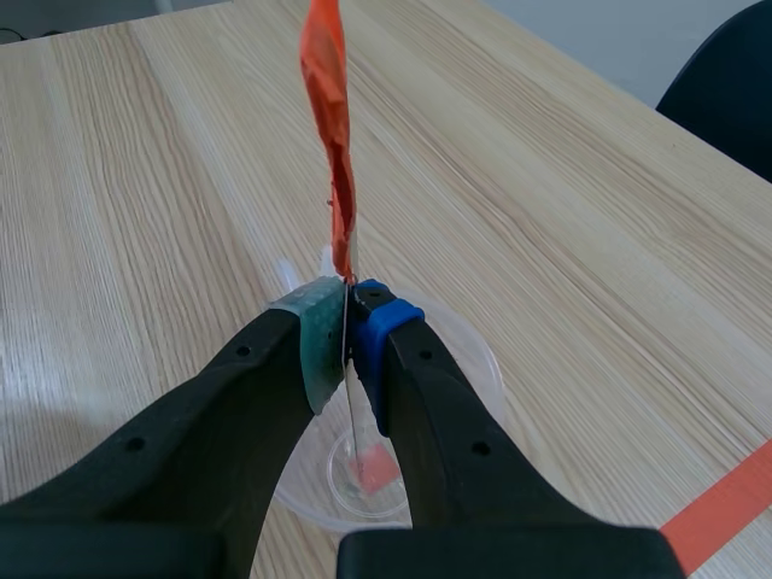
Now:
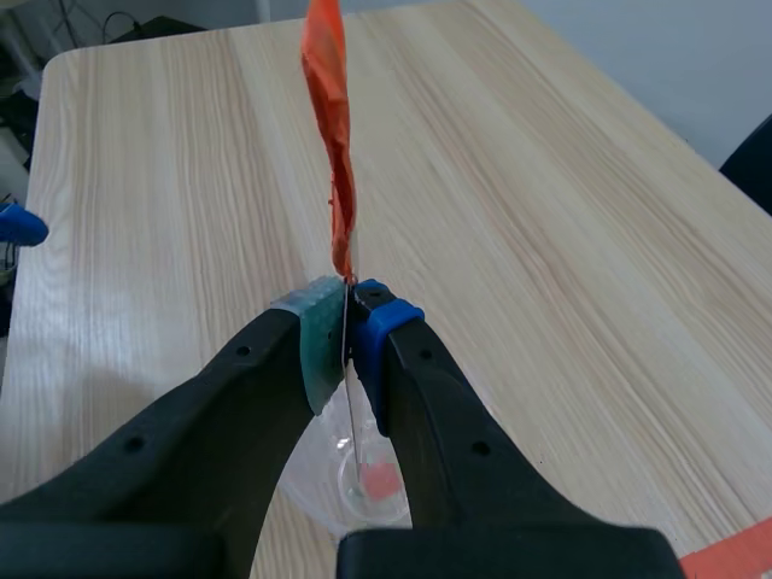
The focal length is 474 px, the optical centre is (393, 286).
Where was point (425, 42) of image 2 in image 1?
[345, 18]
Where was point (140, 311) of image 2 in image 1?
[63, 329]
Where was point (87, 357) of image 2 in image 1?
[3, 391]
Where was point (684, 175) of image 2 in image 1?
[625, 118]
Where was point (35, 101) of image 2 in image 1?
out of view
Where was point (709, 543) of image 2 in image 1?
[728, 469]
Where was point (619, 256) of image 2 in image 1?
[580, 201]
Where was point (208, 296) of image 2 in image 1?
[144, 300]
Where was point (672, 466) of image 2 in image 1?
[675, 398]
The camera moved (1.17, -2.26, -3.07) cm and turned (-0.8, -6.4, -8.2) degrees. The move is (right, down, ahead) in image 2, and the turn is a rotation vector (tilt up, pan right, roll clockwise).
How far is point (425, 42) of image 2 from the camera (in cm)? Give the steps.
Same point in image 1: (345, 18)
Lens distortion: small
Without the rotation = (345, 18) rotated by (0.8, 6.4, 8.2) degrees = (437, 9)
Disparity in y = 9 − 42 = -33 px
Pixels from centre = 9 − 286 = -277 px
Depth = (focal length × move down − pixels from centre × move ahead) / disparity = (474 × (-2.26) − (-277) × (-3.07)) / (-33) = (-1071.24 − 850.39) / (-33) = -1921.63 / (-33) = 58.2 cm
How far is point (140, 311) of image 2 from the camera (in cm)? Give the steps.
Same point in image 1: (63, 329)
Lens distortion: small
Without the rotation = (63, 329) rotated by (0.8, 6.4, 8.2) degrees = (134, 279)
Disparity in y = 279 − 311 = -32 px
Pixels from centre = 279 − 286 = -7 px
Depth = (focal length × move down − pixels from centre × move ahead) / disparity = (474 × (-2.26) − (-7) × (-3.07)) / (-32) = (-1071.24 − 21.49) / (-32) = -1092.73 / (-32) = 34.1 cm
